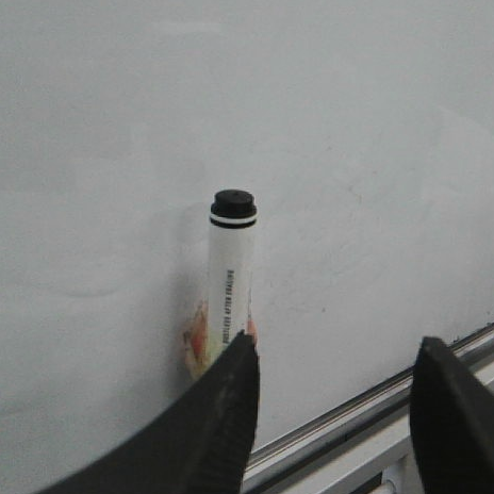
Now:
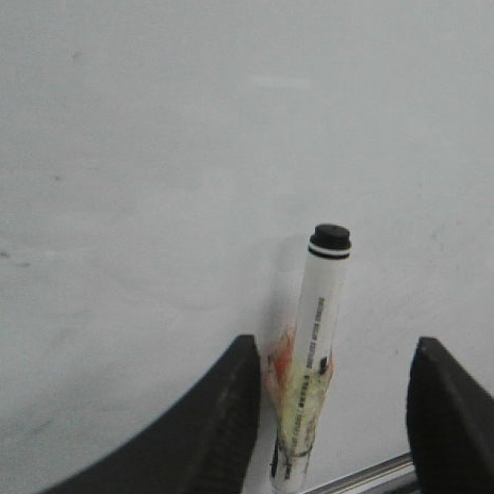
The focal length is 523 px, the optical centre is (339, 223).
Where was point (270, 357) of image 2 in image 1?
[186, 334]
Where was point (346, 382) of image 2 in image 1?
[274, 347]
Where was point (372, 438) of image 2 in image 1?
[307, 395]
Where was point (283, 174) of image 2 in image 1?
[172, 137]
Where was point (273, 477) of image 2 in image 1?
hidden
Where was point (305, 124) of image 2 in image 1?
[190, 79]
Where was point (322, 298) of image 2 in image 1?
[230, 270]
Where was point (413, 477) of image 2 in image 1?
[353, 425]
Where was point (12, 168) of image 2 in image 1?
out of view
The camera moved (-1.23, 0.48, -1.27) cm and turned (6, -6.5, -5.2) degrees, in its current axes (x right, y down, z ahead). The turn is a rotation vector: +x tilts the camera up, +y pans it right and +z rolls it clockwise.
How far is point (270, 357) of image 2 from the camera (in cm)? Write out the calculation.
Same point in image 1: (186, 334)
Lens distortion: small
With the camera's turn undone = (186, 334) rotated by (-6, 6.5, 5.2) degrees = (234, 377)
Disparity in x = 234 - 270 = -36 px
Pixels from centre = 234 - 339 = -105 px
Depth = (focal length · move right - pixels from centre · move ahead) / disparity = (523 · (-1.23) - (-105) · (-1.27)) / (-36) = (-643.29 - 133.35) / (-36) = -776.64 / (-36) = 21.6 cm
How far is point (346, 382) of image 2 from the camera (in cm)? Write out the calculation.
Same point in image 1: (274, 347)
Lens distortion: small
With the camera's turn undone = (274, 347) rotated by (-6, 6.5, 5.2) degrees = (319, 401)
Disparity in x = 319 - 346 = -27 px
Pixels from centre = 319 - 339 = -20 px
Depth = (focal length · move right - pixels from centre · move ahead) / disparity = (523 · (-1.23) - (-20) · (-1.27)) / (-27) = (-643.29 - 25.4) / (-27) = -668.69 / (-27) = 24.8 cm
